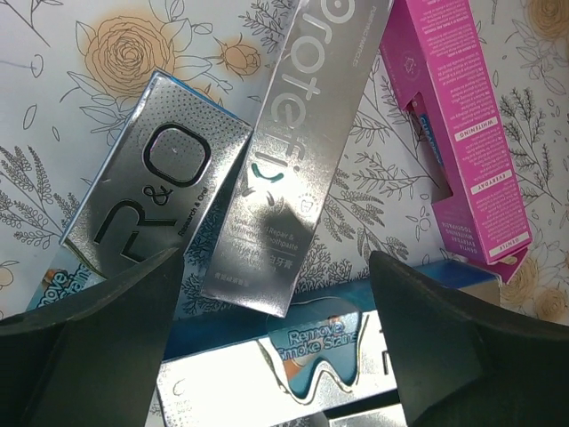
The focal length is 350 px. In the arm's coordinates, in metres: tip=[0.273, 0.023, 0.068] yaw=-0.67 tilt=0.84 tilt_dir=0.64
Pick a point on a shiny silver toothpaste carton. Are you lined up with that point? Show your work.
Shiny silver toothpaste carton: pixel (311, 104)
Where the gripper would land, going straight down: (269, 255)
Error right in the image ≈ 0.018 m
Error up in the image ≈ 0.067 m
Image right, in the arm's axes = (cos(yaw), sin(yaw)) = (cos(-0.67), sin(-0.67)) = (0.784, -0.621)
Image up, in the arm's axes = (-sin(yaw), cos(yaw)) = (0.621, 0.784)
Move = error right × image right + error up × image up = 0.018 × (0.784, -0.621) + 0.067 × (0.621, 0.784) = (0.056, 0.041) m
Target = tip + move = (0.273, 0.023) + (0.056, 0.041) = (0.329, 0.064) m
Distance to move = √(0.056² + 0.041²) = 0.069 m
Lined up (within 0.02 m)? 0.069 ≥ 0.02, so no
